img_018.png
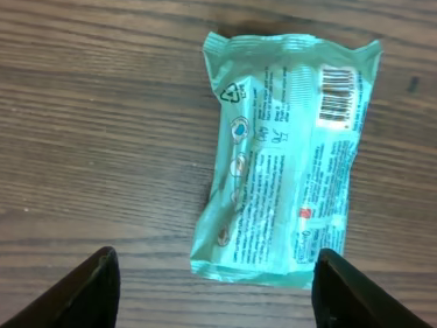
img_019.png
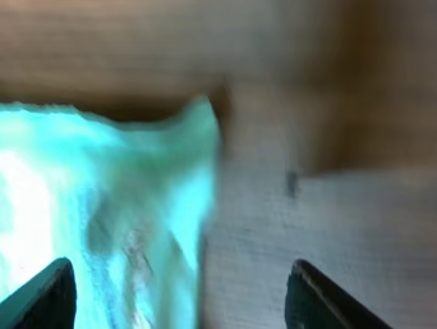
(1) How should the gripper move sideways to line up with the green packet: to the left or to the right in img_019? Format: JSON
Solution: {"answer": "left"}
